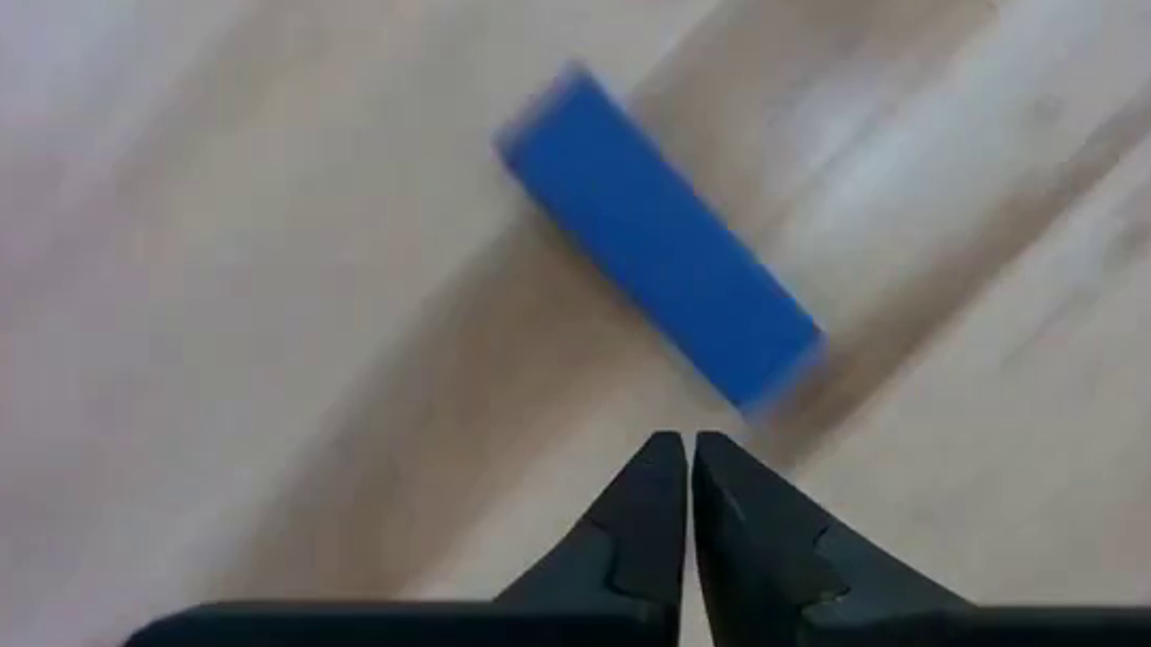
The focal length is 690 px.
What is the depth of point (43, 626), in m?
0.168
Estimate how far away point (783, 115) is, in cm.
15.5
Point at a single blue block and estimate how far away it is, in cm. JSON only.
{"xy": [658, 239], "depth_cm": 15.3}
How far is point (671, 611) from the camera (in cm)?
5.6
